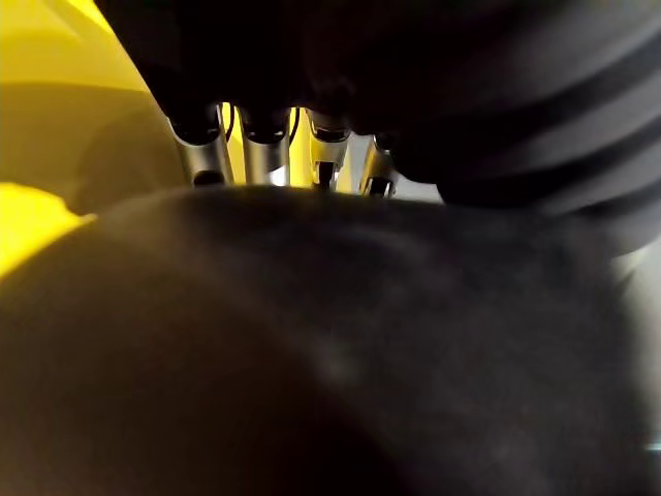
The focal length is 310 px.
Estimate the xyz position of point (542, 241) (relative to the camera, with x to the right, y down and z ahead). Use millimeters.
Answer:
(50, -4, 76)

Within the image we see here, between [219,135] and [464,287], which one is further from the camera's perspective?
[219,135]

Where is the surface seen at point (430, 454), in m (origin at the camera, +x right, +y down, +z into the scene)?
(0.015, 0.032, 0.050)

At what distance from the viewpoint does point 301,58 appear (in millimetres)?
62

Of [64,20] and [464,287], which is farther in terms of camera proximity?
[64,20]

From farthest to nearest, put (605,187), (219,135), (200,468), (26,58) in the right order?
(26,58)
(219,135)
(605,187)
(200,468)

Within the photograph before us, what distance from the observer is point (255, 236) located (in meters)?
0.077

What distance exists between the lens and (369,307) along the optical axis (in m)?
0.070

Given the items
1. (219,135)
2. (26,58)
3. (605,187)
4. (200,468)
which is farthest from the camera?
(26,58)

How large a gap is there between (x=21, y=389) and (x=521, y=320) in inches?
3.74

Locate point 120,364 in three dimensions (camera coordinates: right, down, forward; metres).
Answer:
(-0.037, 0.018, 0.054)

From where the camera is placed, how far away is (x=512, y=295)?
0.233 feet

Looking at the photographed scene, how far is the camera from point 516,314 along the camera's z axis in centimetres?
6.8

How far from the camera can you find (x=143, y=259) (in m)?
0.071

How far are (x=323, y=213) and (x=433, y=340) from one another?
40 mm

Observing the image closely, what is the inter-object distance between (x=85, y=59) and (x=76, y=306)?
169 mm

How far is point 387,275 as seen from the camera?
0.244ft

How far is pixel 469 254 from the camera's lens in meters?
0.077

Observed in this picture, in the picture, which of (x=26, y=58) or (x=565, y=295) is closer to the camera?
(x=565, y=295)

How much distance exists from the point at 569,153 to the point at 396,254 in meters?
0.040

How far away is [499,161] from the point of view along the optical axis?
0.066 metres

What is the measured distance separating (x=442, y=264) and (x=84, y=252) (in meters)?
0.082
